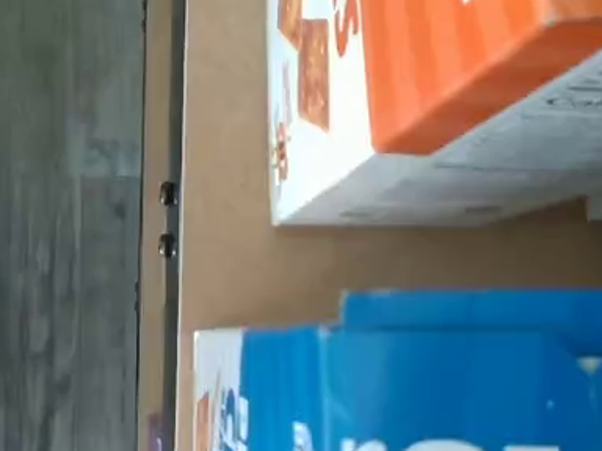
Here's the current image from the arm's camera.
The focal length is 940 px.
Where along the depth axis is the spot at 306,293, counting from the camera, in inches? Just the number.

13

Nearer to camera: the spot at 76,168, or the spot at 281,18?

spot at 281,18

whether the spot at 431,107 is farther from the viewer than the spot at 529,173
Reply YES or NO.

NO

